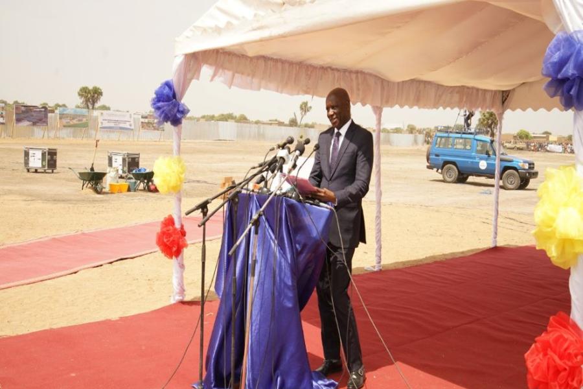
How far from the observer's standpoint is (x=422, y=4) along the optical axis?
11.1ft

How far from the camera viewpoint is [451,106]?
8.50 meters

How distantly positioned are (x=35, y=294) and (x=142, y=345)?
7.91 ft

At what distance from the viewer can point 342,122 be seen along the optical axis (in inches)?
153

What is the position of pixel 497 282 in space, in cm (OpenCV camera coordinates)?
(262, 111, 701)

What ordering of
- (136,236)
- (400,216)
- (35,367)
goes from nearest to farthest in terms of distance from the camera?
(35,367) → (136,236) → (400,216)

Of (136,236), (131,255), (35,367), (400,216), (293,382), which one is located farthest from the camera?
(400,216)

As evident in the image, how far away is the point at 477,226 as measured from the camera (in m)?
12.5

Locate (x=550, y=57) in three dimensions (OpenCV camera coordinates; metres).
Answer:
(1.20, -0.64, 2.56)

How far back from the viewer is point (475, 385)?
394 cm

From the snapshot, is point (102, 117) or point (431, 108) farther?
point (102, 117)

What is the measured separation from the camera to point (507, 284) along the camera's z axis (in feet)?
22.6

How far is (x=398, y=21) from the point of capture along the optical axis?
491 cm

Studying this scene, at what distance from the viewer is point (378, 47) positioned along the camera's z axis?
19.0ft

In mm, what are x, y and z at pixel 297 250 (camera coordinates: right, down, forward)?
(39, 355, 3502)

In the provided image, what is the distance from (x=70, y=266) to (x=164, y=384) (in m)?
4.22

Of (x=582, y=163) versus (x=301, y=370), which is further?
(x=301, y=370)

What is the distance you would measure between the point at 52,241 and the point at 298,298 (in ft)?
21.6

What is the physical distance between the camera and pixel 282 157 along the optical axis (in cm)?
312

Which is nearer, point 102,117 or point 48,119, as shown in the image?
point 102,117

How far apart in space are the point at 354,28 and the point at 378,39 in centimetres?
57

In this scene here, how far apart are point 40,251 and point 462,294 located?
236 inches

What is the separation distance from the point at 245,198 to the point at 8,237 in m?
7.15
